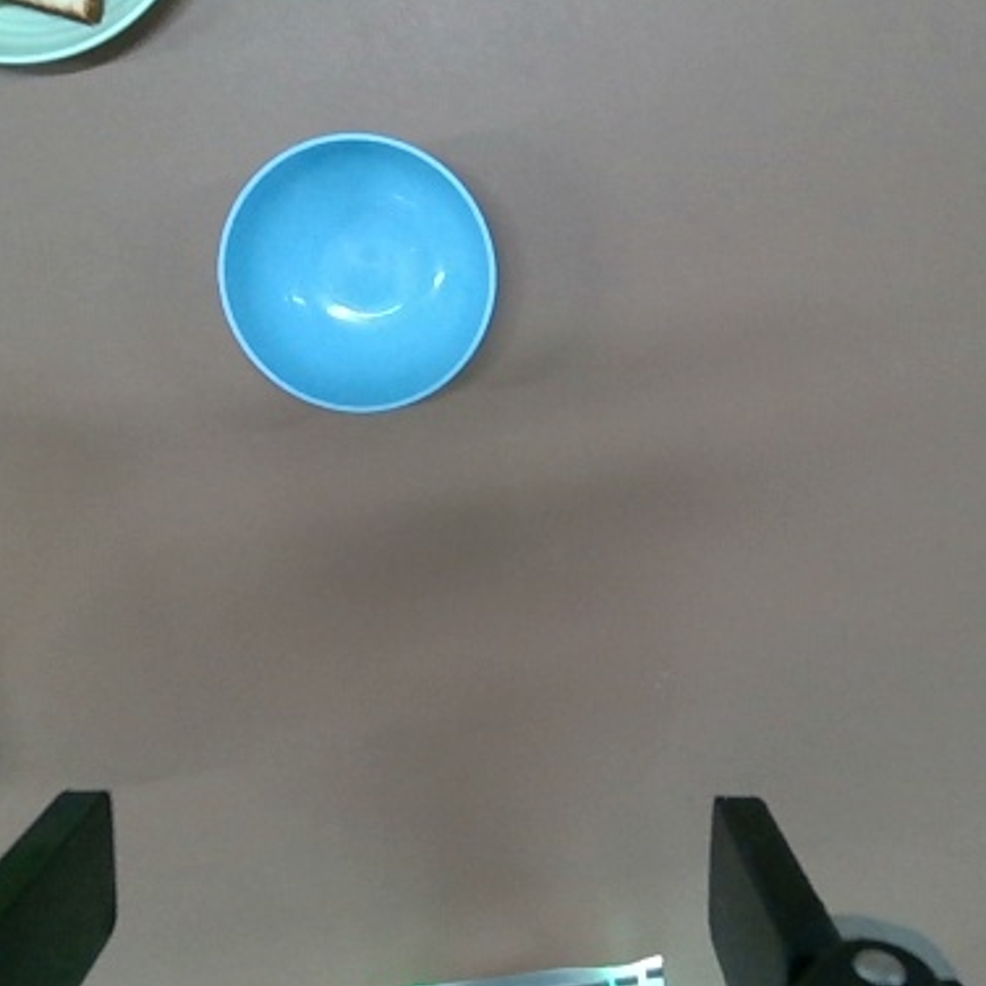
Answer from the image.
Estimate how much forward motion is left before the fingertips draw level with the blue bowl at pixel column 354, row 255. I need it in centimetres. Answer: about 37 cm
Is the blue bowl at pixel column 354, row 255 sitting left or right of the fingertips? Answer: left
